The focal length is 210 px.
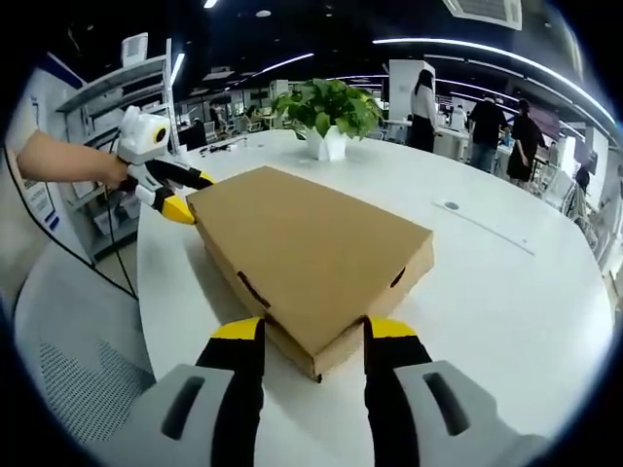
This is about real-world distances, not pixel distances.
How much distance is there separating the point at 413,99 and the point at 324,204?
2.769 meters

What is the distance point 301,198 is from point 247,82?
7.096 m

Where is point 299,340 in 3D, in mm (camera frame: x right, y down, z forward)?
(-6, 57, 95)

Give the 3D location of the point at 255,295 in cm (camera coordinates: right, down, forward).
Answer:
(-3.6, 4.2, 12.3)

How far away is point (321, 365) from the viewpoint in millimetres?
97

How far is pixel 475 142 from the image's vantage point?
5.804 feet

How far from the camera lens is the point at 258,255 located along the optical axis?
151mm

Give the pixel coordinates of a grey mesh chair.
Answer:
(68, 360)

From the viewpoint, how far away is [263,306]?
116 mm

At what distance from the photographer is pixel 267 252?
0.153 meters

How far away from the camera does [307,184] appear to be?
0.842ft

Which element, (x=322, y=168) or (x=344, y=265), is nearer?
(x=344, y=265)

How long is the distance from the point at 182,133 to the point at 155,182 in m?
2.545

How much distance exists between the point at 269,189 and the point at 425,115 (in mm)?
2641

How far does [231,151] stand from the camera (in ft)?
3.282

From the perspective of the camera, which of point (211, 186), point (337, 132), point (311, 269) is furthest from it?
point (337, 132)

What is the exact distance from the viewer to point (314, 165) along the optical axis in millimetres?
652

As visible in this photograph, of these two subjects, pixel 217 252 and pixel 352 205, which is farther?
pixel 352 205
